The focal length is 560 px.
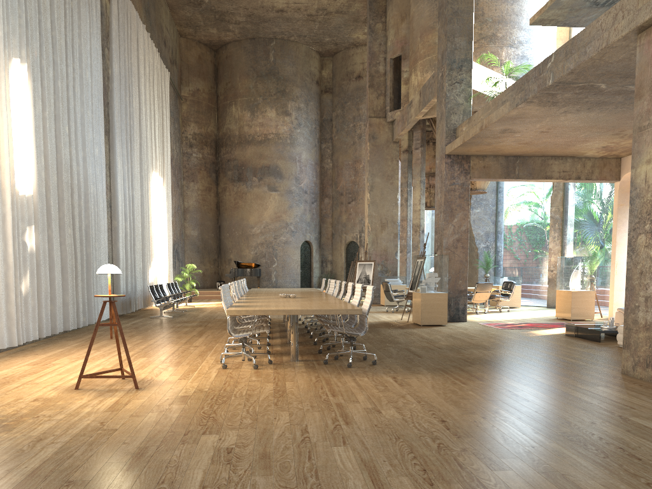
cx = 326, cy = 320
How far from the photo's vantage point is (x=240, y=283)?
11.3m

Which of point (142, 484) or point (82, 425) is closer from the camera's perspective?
point (142, 484)

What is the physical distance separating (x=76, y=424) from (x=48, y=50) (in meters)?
8.22

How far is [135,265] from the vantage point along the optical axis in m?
15.7

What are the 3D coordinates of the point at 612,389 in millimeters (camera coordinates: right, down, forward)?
(2953, 712, 5760)

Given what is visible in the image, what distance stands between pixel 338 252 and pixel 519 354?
65.5 ft

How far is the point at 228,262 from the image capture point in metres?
26.6

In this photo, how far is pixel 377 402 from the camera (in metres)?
5.20

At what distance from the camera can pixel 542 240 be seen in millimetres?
36727

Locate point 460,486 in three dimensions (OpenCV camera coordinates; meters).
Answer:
(0.76, 0.94, 3.17)

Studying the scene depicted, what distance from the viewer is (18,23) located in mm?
8671

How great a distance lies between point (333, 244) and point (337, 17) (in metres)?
9.97

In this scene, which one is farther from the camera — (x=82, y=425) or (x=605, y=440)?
(x=82, y=425)

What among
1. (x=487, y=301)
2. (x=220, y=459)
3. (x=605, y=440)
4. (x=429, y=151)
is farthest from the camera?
(x=429, y=151)

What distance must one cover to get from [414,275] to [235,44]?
23.9 metres

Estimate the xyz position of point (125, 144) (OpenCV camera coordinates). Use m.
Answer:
(-5.26, -4.61, 14.65)

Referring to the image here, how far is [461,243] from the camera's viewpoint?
13.0m

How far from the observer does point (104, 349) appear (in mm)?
8676

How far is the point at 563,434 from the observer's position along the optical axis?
13.7 ft

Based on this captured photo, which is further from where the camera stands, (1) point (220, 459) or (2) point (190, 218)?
(2) point (190, 218)

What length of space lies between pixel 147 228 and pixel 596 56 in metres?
13.6

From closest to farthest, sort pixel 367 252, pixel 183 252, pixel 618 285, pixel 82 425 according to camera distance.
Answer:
pixel 82 425, pixel 618 285, pixel 367 252, pixel 183 252

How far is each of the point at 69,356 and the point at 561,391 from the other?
6.47 metres
